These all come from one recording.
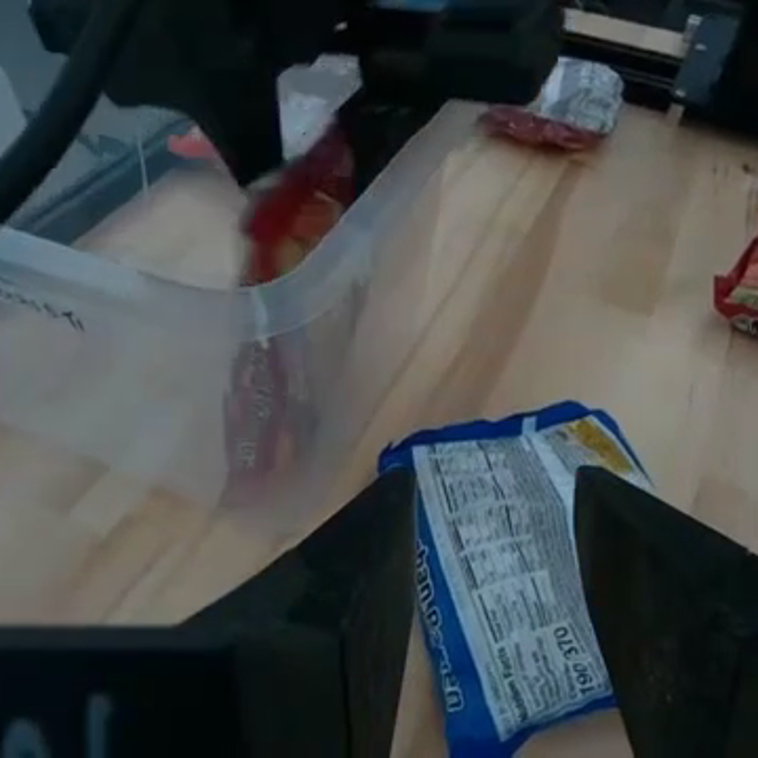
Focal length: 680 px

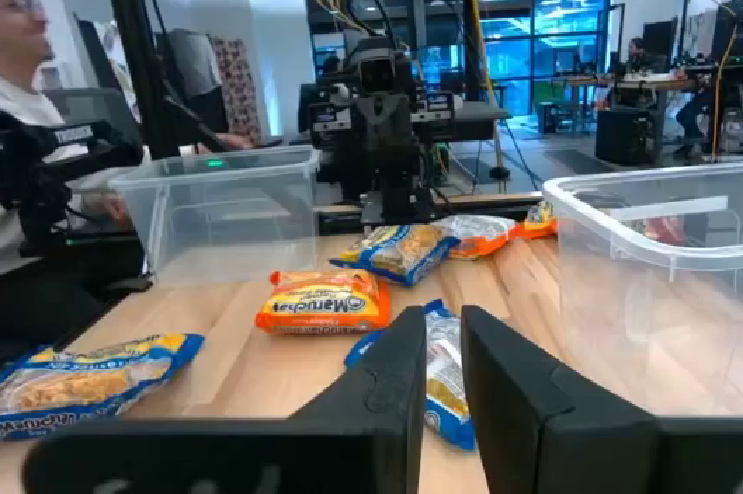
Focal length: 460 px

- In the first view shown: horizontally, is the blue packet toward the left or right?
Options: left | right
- right
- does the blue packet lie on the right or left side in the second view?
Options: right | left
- left
